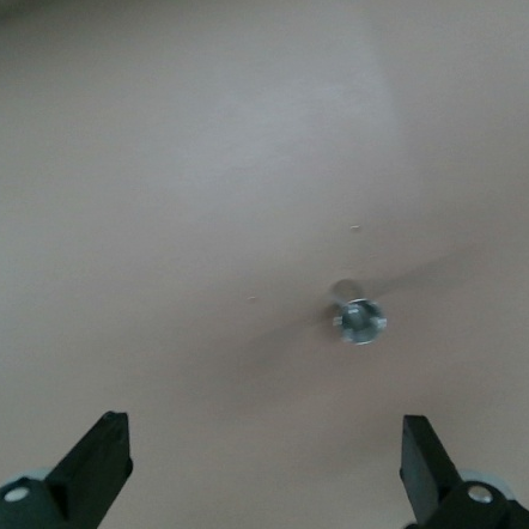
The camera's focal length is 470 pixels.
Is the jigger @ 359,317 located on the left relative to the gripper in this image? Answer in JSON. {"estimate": false}
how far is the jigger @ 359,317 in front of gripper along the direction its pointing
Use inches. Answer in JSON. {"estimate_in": 13.2}
